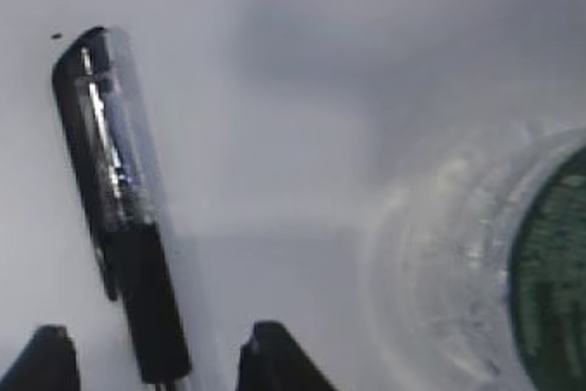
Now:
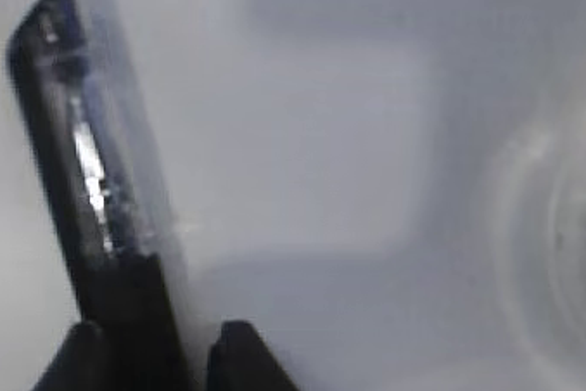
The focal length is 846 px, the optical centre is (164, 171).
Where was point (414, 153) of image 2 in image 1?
[312, 193]
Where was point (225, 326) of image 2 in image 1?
on the gripper
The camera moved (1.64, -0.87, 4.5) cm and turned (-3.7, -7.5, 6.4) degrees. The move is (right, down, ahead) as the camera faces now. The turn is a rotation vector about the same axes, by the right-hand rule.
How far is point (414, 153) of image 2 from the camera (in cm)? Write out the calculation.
Match in image 1: (312, 193)
Lens distortion: small
Corrected for the turn = (312, 193) rotated by (3.7, 7.5, -6.4) degrees = (428, 115)
Disparity in y = 115 - 153 = -38 px
Pixels from centre = 115 - 171 = -56 px
Depth = (focal length × move down - pixels from centre × move ahead) / disparity = (846 × (-0.87) - (-56) × 4.5) / (-38) = (-736.02 - (-252)) / (-38) = -484.02 / (-38) = 12.7 cm
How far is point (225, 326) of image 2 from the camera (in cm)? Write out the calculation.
Match in image 1: it moves with the camera, so can't triangulate
Depth by eye ≈ 11.5 cm
